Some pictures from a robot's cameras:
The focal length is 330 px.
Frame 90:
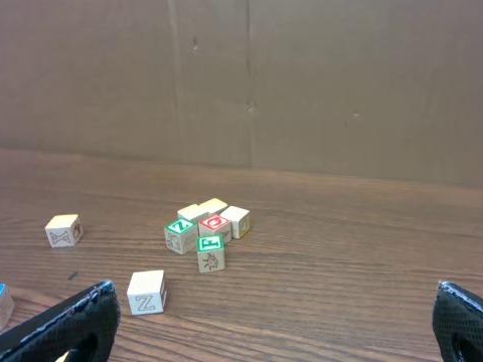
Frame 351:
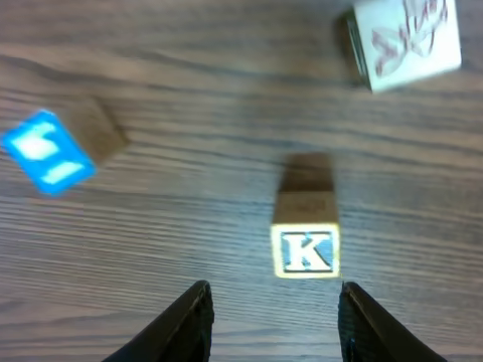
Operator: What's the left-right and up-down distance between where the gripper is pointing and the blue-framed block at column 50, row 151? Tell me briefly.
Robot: 94 millimeters left and 26 millimeters up, then it's aligned.
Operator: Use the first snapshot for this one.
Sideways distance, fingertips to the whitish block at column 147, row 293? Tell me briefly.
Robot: 122 millimeters left, roughly.
